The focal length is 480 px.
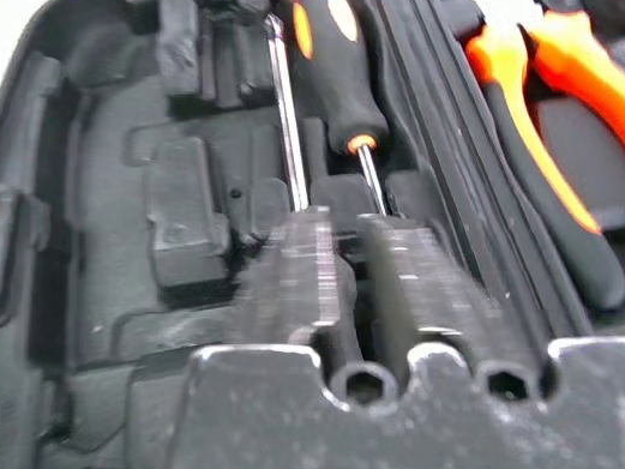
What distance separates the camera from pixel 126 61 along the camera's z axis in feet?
0.631

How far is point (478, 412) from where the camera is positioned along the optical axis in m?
0.042

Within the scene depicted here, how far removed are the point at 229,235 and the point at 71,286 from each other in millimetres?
54

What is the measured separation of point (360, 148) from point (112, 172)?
0.291 ft

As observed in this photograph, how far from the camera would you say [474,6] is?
0.171 metres

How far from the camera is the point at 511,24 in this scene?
0.166 meters

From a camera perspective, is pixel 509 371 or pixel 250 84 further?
pixel 250 84

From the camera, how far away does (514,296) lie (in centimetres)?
11.7

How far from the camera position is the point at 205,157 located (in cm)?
14.8

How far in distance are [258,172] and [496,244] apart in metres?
0.071

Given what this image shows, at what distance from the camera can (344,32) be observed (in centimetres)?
16.7

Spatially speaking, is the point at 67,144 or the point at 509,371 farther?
the point at 67,144

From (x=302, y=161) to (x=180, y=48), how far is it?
0.069 meters

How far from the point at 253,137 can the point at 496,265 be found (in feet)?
0.275

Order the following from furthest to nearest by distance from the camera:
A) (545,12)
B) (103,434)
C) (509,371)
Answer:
(545,12) → (103,434) → (509,371)

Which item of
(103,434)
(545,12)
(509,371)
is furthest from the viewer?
(545,12)

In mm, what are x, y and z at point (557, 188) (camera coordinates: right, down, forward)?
(67, -13, 130)

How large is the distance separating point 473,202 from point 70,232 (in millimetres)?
125

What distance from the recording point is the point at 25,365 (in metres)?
0.121

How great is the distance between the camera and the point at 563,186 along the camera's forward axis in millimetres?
131

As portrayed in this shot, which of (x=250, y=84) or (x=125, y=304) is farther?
(x=250, y=84)

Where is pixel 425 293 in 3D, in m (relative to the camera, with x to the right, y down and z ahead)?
(0.015, 0.008, 0.064)

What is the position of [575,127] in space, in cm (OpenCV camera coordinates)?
(8.3, -3.4, 14.8)
